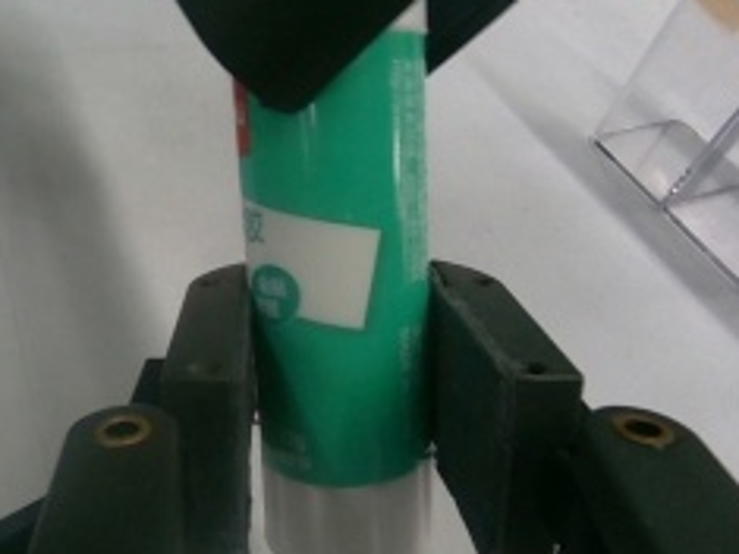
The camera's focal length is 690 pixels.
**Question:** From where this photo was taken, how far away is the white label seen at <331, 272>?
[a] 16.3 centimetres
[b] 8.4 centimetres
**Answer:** [b]

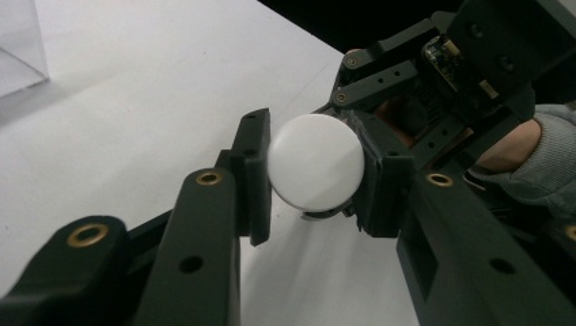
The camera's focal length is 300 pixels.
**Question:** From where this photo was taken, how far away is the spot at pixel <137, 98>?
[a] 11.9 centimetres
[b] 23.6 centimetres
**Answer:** [b]

